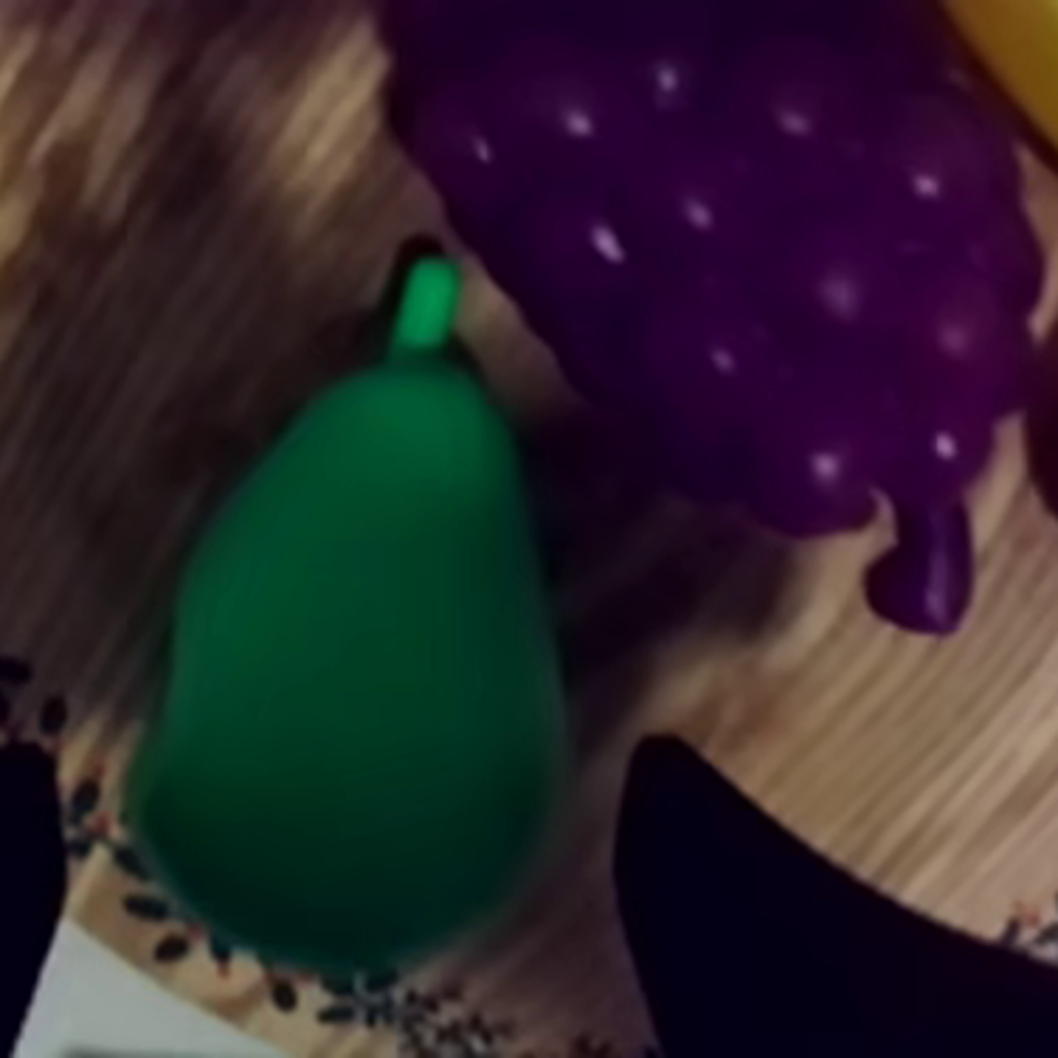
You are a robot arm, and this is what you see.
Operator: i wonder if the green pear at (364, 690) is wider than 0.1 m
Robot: nope
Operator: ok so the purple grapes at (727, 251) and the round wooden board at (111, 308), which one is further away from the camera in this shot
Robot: round wooden board
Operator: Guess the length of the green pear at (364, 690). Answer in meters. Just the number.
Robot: 0.080
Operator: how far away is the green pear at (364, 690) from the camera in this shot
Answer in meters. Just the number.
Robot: 0.122
